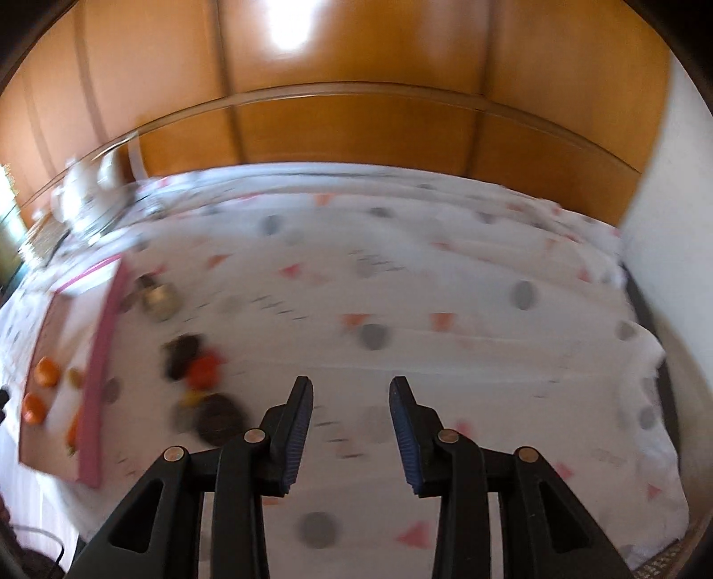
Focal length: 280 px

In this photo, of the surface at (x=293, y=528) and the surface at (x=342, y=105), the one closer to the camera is the surface at (x=293, y=528).
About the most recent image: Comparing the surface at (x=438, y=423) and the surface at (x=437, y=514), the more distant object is the surface at (x=437, y=514).
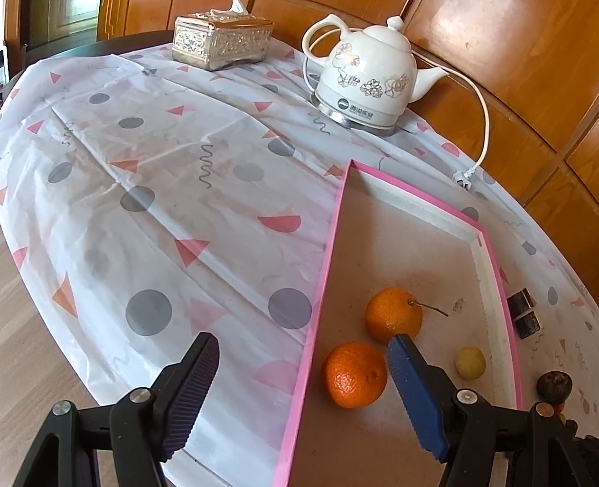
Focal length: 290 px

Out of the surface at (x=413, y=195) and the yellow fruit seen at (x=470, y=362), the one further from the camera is the surface at (x=413, y=195).
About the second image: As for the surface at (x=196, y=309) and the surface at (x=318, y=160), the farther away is the surface at (x=318, y=160).
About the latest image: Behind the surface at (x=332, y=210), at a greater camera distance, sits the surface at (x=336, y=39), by 209 mm.
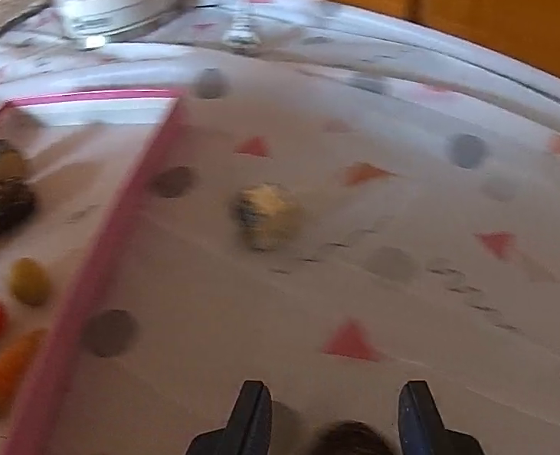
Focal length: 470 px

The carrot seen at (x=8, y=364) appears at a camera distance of 219 mm.
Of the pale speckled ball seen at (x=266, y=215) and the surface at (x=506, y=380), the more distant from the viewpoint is the pale speckled ball seen at (x=266, y=215).
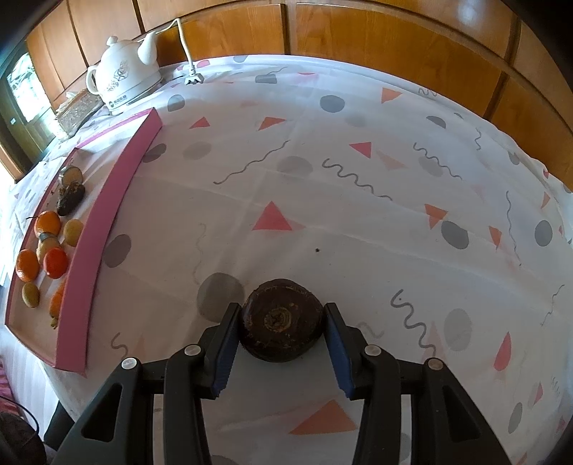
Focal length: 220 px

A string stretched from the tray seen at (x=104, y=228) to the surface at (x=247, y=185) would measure 134 mm.
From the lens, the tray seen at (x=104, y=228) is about 146 mm away.
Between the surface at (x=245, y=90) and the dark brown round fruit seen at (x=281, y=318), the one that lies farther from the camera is the surface at (x=245, y=90).
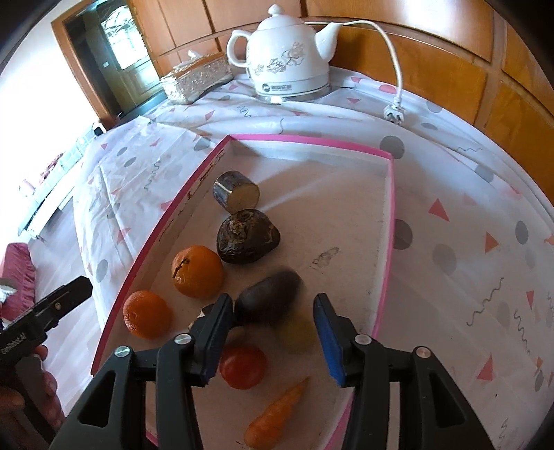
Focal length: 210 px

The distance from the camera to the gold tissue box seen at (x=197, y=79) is 409 mm.
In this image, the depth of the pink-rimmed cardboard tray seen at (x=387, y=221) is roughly 150 mm.
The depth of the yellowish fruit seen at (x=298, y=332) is 129 mm.
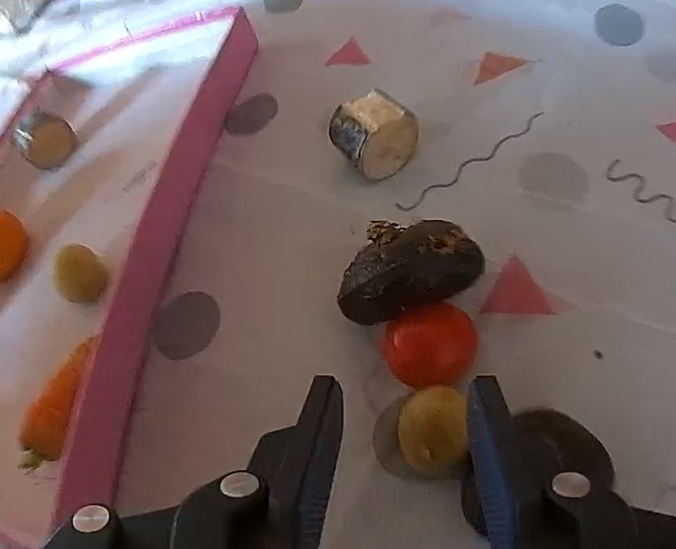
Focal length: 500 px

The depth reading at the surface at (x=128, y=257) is 187 mm.
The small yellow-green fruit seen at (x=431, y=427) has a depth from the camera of 144 mm.
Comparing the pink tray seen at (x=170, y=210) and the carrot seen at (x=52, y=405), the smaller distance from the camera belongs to the carrot.
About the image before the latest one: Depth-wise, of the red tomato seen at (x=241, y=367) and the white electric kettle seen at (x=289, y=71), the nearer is the red tomato.
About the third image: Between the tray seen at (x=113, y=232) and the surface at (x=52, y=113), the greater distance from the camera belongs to the surface at (x=52, y=113).
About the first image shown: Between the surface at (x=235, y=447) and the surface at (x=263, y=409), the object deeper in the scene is the surface at (x=263, y=409).
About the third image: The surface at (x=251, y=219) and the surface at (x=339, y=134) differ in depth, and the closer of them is the surface at (x=251, y=219).
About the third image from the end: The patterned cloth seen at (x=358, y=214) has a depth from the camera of 158 mm.
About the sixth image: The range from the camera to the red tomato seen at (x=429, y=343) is 158 mm.
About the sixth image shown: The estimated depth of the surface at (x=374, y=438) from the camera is 164 mm.
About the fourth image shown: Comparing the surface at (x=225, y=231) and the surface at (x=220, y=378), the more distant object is the surface at (x=225, y=231).
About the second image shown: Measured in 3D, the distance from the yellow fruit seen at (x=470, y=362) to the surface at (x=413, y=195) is 191 mm.
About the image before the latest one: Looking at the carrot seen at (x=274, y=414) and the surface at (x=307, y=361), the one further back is the surface at (x=307, y=361).
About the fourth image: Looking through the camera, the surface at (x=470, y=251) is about 137 mm away.
